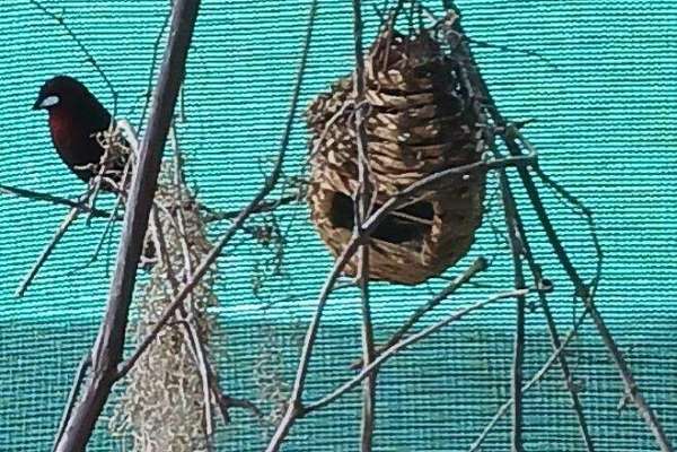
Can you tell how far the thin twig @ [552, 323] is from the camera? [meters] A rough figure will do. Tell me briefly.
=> The thin twig @ [552, 323] is at a depth of 1.3m.
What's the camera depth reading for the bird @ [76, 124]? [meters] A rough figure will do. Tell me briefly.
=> The camera sees the bird @ [76, 124] at a depth of 1.5m.
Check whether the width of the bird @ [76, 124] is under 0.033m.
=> No.
